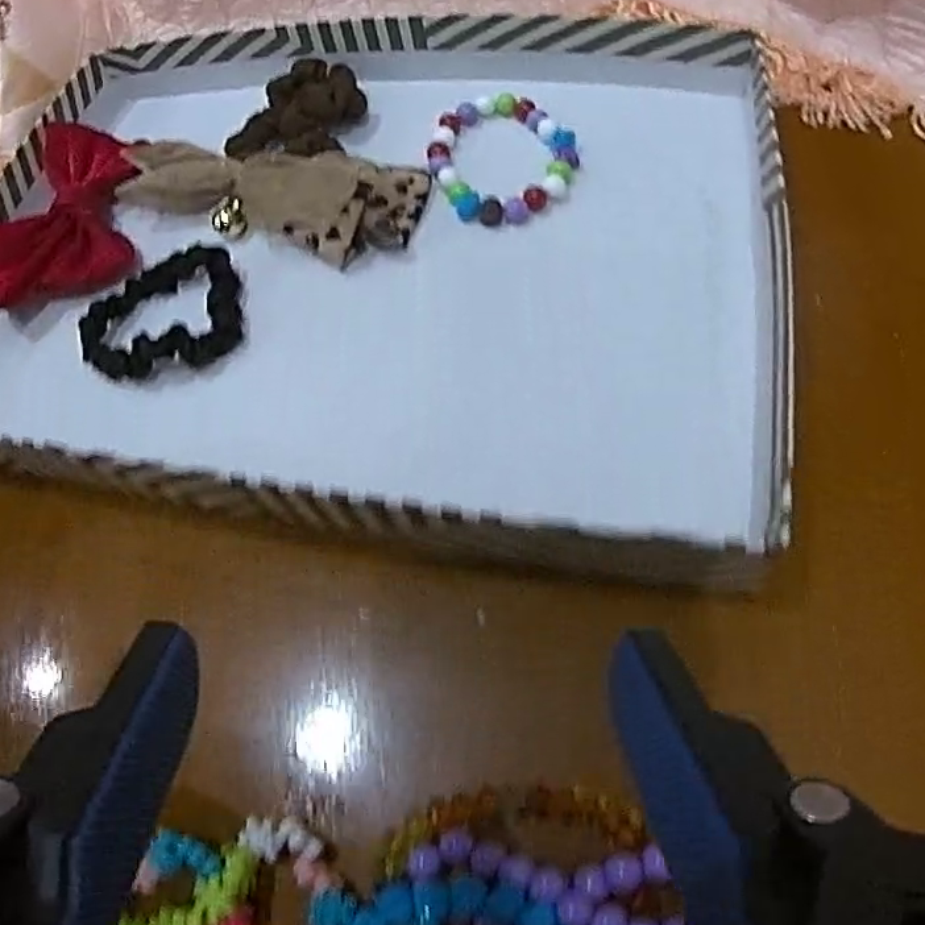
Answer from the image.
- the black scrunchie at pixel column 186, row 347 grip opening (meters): 0.067
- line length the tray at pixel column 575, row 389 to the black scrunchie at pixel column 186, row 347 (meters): 0.137
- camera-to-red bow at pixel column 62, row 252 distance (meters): 0.321
